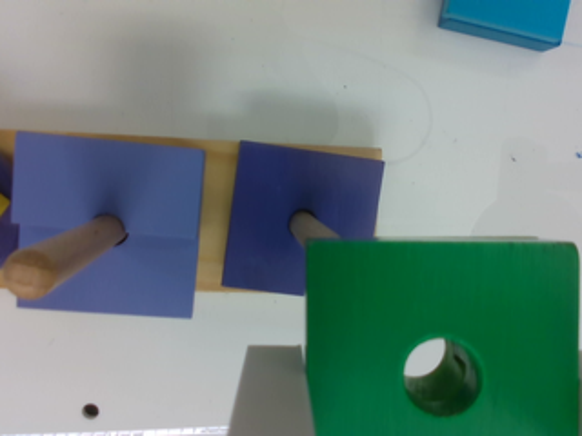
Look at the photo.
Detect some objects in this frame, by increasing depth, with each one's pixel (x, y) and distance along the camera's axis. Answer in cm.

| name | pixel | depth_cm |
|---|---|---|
| blue square block | [60, 182] | 23.5 |
| blue square block | [271, 182] | 29.4 |
| wooden peg board | [220, 157] | 30.9 |
| blue square block | [530, 24] | 31.5 |

